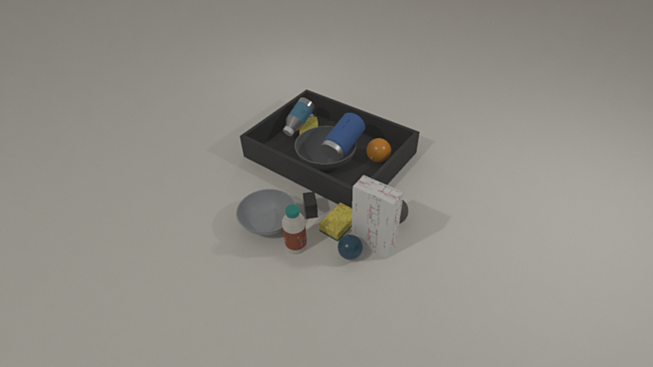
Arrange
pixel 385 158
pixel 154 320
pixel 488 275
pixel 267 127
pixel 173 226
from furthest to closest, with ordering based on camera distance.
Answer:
pixel 267 127 > pixel 385 158 > pixel 173 226 > pixel 488 275 > pixel 154 320

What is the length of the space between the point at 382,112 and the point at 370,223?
57.1cm

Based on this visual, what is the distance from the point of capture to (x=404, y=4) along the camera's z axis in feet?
6.713

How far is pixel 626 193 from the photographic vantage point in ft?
3.578

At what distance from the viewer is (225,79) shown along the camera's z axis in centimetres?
155.9

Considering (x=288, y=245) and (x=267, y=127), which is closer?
(x=288, y=245)

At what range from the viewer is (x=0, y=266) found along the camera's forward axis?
964 millimetres

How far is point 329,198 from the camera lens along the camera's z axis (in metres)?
1.092

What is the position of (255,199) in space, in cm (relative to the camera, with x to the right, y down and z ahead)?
(-17.8, 4.1, 106.3)

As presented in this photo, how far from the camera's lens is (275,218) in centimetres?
104.8

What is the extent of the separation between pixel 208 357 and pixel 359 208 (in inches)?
16.39

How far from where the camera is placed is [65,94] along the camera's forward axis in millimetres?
1509

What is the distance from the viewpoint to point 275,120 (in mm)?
1267

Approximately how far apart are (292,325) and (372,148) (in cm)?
52.5

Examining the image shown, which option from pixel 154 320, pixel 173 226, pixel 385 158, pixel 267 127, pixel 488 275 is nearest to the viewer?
pixel 154 320

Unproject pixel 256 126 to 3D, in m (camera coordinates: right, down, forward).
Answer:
(-0.199, -0.163, 1.212)

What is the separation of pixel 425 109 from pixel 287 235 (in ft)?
2.325

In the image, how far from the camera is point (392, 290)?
35.29 inches

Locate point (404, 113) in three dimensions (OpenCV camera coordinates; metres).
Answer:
(0.254, -0.228, 1.376)

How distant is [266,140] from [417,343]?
28.50 inches

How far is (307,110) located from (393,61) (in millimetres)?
562

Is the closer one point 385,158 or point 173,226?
point 173,226

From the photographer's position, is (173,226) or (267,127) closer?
(173,226)
